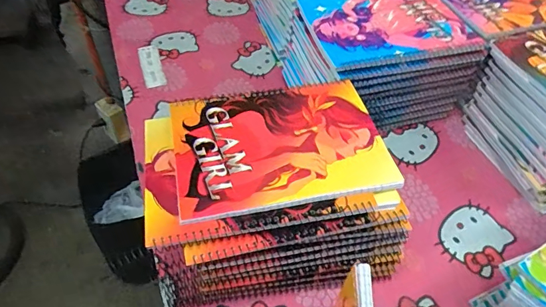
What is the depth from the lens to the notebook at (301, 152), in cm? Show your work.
Opposite edges: (175, 174), (383, 141)
Actual span across the view ≈ 20.4 cm
Apparent span = √((383 - 175)² + (174 - 141)²) = 211 px
Focal length ≈ 420 px
Depth = focal length · actual span / apparent span = 420 · 20.4 / 211 = 40.6 cm
